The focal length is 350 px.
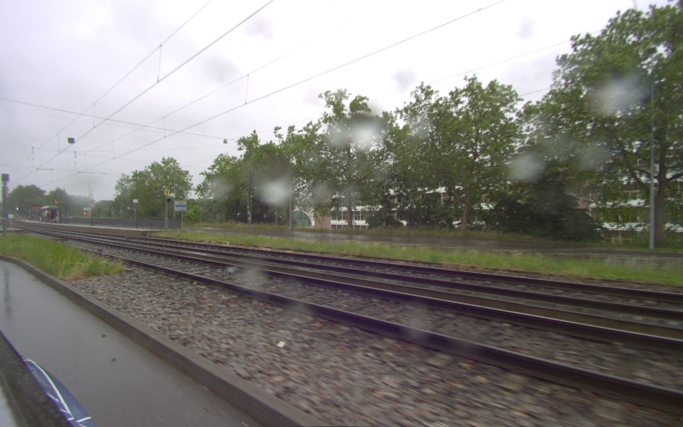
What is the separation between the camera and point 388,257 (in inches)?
445

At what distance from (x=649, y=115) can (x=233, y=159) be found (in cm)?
3866

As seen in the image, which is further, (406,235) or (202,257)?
(406,235)

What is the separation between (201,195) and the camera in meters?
49.9

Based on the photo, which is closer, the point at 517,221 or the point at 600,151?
the point at 600,151

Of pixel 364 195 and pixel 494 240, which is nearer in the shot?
pixel 494 240

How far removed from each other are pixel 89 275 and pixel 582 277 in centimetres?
1112

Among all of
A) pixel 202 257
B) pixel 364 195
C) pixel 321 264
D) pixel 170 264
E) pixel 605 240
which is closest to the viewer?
pixel 321 264

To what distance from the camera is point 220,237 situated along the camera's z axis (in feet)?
63.6

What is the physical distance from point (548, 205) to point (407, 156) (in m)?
11.1

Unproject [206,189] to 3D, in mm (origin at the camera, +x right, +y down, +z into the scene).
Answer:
(-18317, -3148, 50197)

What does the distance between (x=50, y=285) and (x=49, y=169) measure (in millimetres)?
31803

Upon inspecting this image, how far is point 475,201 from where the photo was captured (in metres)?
35.0

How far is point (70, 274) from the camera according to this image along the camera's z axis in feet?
26.7

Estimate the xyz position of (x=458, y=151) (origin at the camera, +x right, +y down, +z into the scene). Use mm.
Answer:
(8206, -3963, 23790)

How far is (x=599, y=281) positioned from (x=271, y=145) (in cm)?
3509

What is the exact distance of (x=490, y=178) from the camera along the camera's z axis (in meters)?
27.4

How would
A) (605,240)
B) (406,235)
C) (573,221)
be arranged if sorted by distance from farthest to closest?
(406,235), (573,221), (605,240)

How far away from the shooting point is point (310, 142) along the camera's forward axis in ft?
111

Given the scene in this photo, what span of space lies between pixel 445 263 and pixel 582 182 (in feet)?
49.8

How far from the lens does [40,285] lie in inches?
305

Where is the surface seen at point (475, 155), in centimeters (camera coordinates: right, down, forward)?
(1083, -429, 2763)

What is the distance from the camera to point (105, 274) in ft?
27.4
